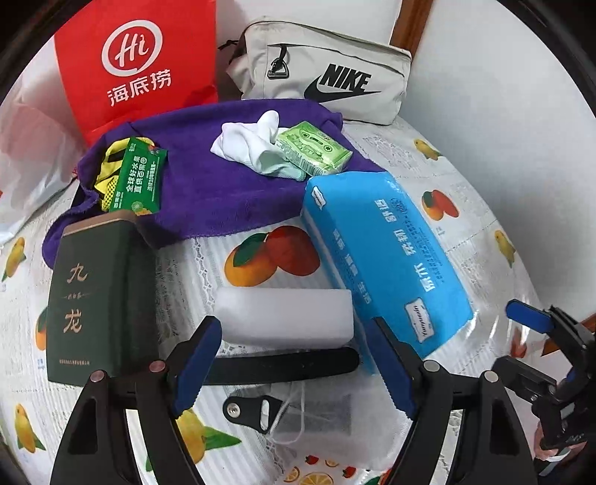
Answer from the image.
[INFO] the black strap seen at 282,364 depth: 14.9 cm.
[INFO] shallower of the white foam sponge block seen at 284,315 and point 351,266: The white foam sponge block seen at 284,315.
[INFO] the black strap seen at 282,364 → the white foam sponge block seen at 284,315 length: 5.6 cm.
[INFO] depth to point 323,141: 22.7 cm.
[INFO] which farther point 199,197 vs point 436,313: Point 199,197.
